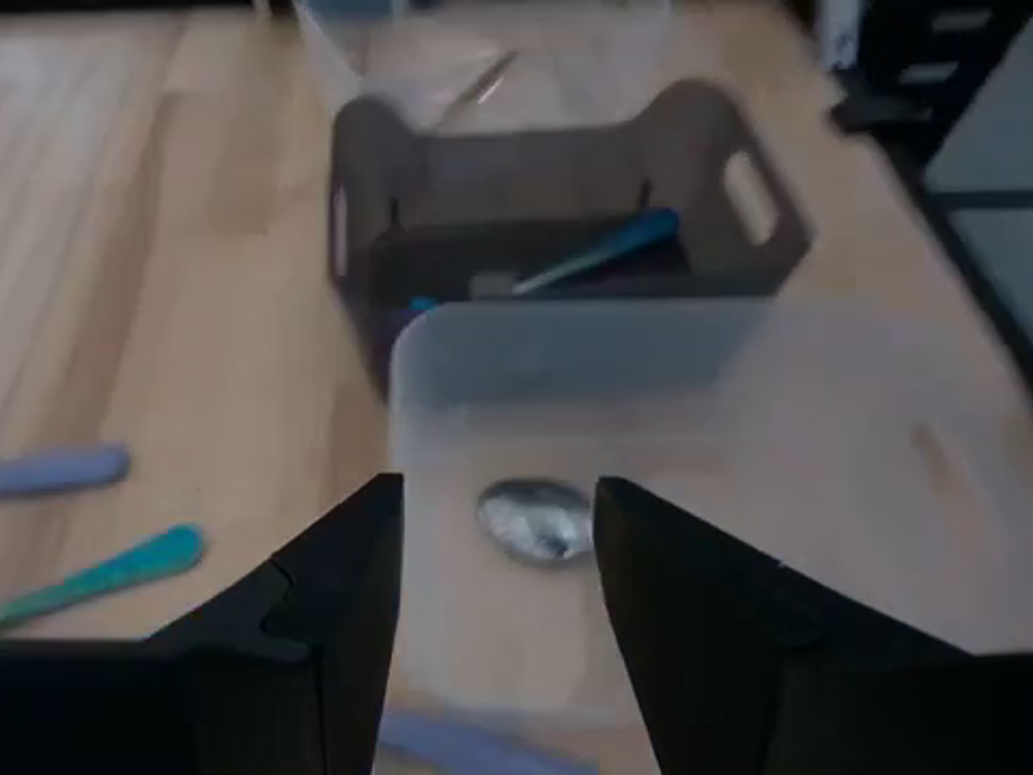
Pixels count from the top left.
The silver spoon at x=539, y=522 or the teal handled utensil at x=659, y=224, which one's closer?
The silver spoon

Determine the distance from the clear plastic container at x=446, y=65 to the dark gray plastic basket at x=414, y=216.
About 6.9in

